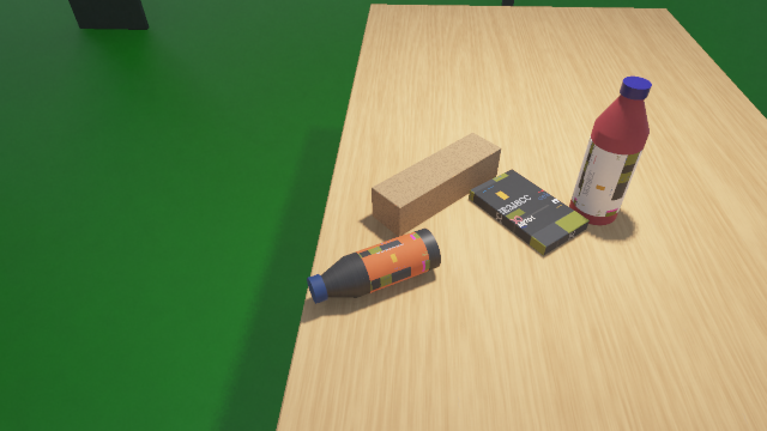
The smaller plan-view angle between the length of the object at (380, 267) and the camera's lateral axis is 26 degrees.
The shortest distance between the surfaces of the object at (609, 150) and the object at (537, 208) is 7 millimetres.
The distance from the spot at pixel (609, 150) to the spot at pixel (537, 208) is 116 millimetres.
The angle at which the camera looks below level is 42 degrees.
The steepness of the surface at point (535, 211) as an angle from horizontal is 0 degrees.
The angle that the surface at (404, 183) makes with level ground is 0 degrees.
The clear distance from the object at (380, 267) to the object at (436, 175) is 29 millimetres.
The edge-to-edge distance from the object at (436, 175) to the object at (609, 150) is 107 millimetres.
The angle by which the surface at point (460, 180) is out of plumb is 1 degree.
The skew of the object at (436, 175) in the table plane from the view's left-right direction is 41 degrees.
